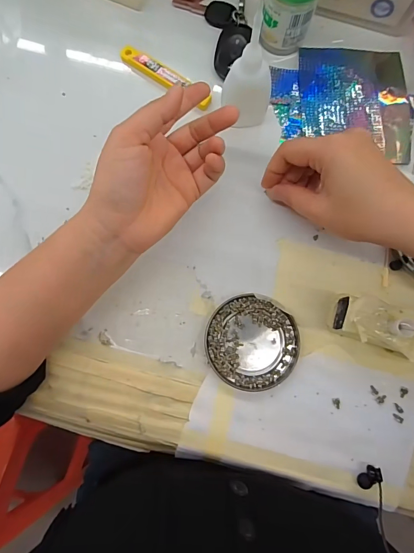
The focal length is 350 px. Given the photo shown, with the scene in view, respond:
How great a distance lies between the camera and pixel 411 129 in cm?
33.6

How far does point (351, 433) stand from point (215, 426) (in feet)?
0.38

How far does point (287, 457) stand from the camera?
0.29m

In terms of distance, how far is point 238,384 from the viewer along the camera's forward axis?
0.975 ft

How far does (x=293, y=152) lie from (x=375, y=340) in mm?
162

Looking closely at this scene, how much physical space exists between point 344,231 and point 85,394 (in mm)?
248

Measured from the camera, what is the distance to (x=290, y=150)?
26.7 cm

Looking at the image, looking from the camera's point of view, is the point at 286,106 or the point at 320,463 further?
the point at 286,106

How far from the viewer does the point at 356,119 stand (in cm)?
33.4

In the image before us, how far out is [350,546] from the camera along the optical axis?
0.21 m

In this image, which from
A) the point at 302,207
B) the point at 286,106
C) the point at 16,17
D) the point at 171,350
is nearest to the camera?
the point at 302,207

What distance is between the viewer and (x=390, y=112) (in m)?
0.34

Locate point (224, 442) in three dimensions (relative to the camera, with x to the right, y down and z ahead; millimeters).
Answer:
(15, 137, 293)

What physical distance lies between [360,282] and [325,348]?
68mm

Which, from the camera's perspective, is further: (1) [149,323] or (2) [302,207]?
(1) [149,323]

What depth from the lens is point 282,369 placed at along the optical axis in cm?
30.2

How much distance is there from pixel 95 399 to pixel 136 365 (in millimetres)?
44

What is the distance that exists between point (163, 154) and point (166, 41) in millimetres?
185

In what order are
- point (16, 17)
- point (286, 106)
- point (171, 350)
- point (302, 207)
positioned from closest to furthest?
point (302, 207), point (171, 350), point (286, 106), point (16, 17)

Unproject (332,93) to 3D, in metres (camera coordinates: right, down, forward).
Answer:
(0.124, -0.183, 0.340)

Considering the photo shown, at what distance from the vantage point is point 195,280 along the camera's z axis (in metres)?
0.32

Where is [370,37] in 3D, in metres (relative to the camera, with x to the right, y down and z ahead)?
(0.168, -0.246, 0.351)
